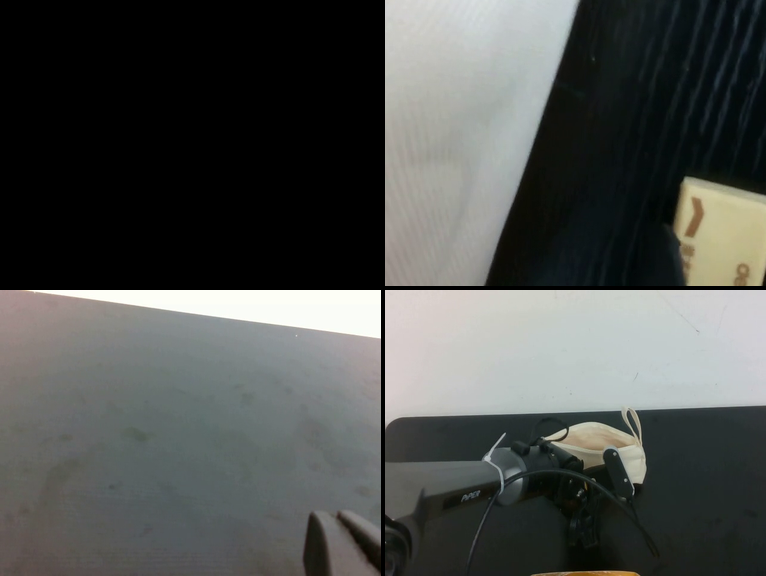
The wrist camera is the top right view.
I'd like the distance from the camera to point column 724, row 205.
104 millimetres
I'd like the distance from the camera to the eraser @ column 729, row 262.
104 millimetres
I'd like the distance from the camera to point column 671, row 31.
112 millimetres
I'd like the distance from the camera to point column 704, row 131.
112 millimetres
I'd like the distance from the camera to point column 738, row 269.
104 millimetres
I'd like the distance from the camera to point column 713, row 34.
110 millimetres
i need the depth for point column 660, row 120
114 millimetres
